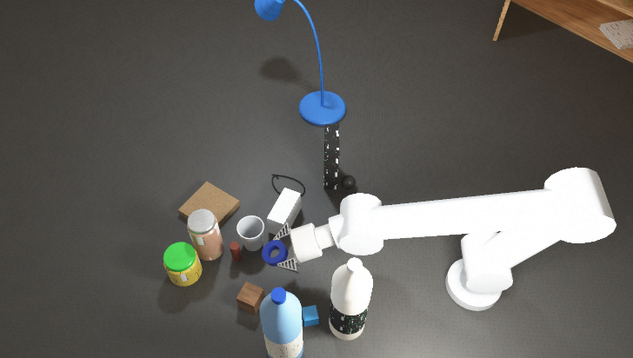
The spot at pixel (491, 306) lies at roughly 4 ft from the camera.
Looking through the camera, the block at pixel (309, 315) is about 4 ft away.
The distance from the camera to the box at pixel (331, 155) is 5 ft.
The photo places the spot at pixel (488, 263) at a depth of 4 ft.
